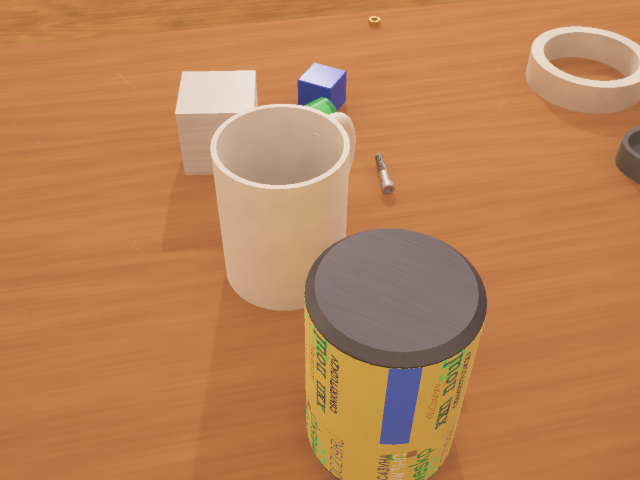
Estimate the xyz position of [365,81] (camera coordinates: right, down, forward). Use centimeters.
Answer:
(3.8, -13.2, 59.4)

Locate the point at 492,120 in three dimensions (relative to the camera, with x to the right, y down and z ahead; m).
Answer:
(0.135, -0.093, 0.555)

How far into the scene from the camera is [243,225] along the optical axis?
1.238 ft

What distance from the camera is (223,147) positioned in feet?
1.290

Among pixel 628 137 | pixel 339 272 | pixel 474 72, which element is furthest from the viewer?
pixel 474 72

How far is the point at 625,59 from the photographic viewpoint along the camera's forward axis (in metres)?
0.596

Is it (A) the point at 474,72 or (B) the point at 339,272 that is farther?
(A) the point at 474,72

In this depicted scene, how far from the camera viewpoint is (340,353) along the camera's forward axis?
0.270 metres

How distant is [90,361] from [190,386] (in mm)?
59

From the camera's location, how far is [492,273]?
44.1 cm

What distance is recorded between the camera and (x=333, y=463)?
33.3 centimetres

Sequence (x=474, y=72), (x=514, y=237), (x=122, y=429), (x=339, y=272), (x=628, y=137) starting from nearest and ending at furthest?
(x=339, y=272), (x=122, y=429), (x=514, y=237), (x=628, y=137), (x=474, y=72)

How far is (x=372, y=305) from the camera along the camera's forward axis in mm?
279

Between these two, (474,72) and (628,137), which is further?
(474,72)

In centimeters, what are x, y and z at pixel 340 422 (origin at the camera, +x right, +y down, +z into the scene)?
(0.9, 7.8, 30.4)

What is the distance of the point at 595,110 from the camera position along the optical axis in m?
0.560

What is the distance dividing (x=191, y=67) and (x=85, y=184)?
16.3cm

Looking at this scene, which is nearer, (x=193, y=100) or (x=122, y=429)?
(x=122, y=429)

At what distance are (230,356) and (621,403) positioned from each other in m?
0.211

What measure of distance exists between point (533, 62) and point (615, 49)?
82 mm

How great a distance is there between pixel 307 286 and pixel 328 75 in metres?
0.296

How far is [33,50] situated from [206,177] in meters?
0.243

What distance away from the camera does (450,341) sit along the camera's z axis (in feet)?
0.877
